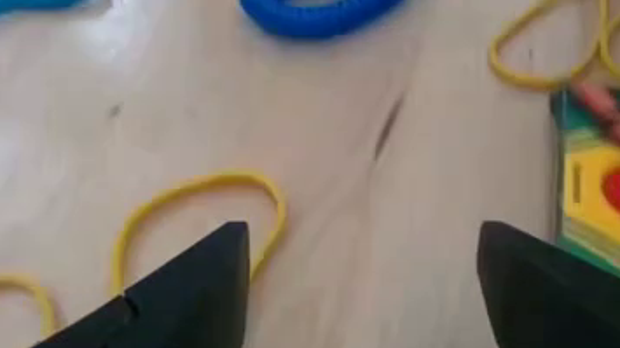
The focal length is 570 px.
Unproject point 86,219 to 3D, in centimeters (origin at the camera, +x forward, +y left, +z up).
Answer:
(16.2, 6.3, -1.3)

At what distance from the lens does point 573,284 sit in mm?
77

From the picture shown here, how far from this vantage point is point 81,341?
0.063 metres

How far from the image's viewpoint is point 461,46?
0.184 m

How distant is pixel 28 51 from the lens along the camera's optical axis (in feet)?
0.701

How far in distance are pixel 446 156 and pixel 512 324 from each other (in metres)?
0.072

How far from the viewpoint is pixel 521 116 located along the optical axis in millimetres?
163

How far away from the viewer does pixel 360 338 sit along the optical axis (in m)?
0.131

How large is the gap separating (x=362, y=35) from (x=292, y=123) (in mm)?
44

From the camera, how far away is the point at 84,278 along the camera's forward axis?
0.150m

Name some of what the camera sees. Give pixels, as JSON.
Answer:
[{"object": "yellow rubber band", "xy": [198, 217]}, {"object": "blue band", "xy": [6, 0]}]

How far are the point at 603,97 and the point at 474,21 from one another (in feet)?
0.168

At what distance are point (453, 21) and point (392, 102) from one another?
43mm

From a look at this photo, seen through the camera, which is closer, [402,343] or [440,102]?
[402,343]

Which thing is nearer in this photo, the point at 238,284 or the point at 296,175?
the point at 238,284

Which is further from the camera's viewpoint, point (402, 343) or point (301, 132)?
point (301, 132)

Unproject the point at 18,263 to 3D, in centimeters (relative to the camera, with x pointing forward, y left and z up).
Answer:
(15.6, 7.9, -2.4)

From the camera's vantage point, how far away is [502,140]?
0.159 meters
